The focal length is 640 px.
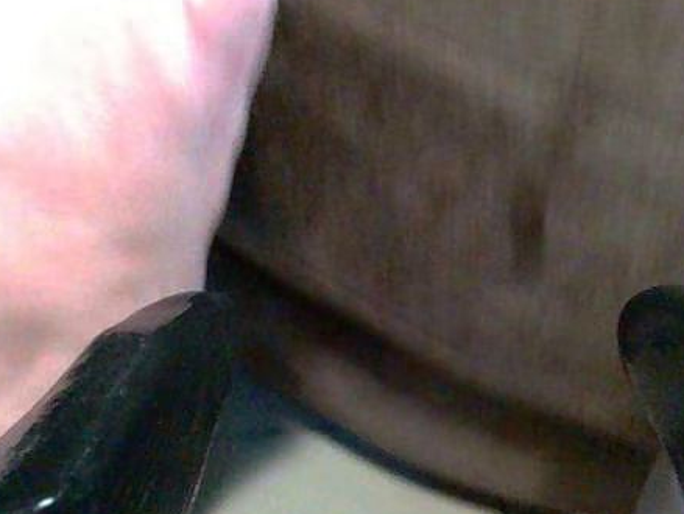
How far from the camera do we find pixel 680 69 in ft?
0.529

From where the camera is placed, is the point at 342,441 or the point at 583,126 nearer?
the point at 583,126

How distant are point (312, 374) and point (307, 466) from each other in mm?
117

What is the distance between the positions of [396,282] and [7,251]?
5.18 inches

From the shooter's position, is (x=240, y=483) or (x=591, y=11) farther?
(x=240, y=483)

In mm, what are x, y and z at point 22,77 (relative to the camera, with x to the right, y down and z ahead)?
(-77, -44, 159)

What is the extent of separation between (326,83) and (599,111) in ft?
0.269

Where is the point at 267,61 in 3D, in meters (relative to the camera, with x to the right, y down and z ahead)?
(-0.024, -0.062, 0.204)

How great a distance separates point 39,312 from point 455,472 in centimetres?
28.8

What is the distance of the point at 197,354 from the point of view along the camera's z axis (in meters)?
0.085

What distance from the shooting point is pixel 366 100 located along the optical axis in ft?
0.642

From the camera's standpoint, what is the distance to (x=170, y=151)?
184 millimetres

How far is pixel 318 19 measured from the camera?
0.187m

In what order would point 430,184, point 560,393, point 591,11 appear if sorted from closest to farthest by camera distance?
point 591,11, point 430,184, point 560,393

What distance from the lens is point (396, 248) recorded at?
0.762 feet

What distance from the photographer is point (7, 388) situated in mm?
206

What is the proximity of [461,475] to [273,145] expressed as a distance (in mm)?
264

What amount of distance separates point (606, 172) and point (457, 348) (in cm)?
10.7

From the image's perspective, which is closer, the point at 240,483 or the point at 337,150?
the point at 337,150

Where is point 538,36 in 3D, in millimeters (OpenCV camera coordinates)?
(53, -60, 169)

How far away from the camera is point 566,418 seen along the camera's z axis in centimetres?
27.5

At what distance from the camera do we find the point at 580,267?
7.96 inches

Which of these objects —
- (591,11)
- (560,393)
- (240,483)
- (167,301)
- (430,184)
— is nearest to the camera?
(167,301)
